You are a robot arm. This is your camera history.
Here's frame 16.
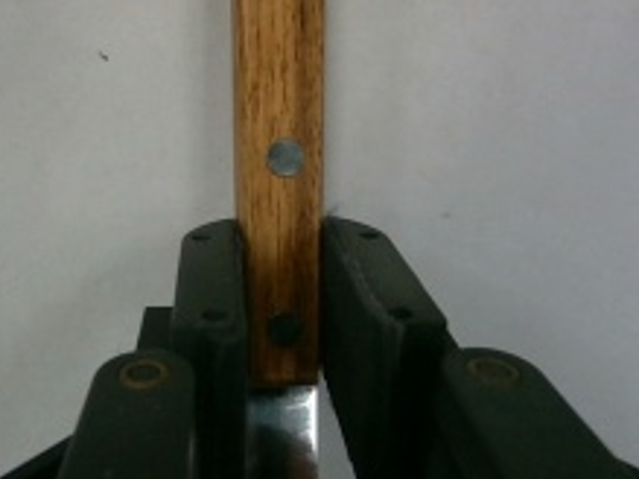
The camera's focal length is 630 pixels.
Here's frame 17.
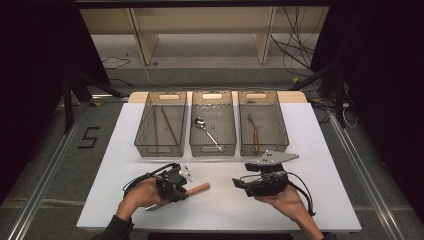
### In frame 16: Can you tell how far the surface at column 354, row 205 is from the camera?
114 millimeters.

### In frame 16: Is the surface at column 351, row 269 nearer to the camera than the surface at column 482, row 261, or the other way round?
The surface at column 351, row 269.

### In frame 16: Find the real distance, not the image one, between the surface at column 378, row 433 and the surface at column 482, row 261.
52 millimeters.

